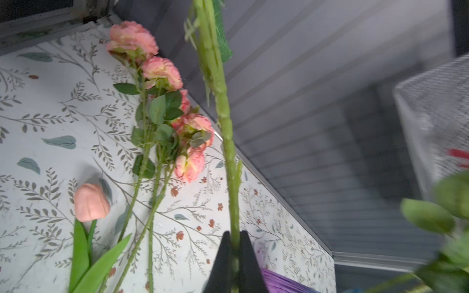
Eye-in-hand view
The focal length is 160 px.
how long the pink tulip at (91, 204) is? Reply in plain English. The real-world length of the pink tulip at (91, 204) comes to approximately 4.3cm.
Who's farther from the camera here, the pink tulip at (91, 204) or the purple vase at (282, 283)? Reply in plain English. Comparing the pink tulip at (91, 204) with the purple vase at (282, 283), the object at greater depth is the purple vase.
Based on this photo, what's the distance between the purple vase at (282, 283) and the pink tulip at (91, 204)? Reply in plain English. From the purple vase at (282, 283) to the pink tulip at (91, 204) it is 34.7cm.
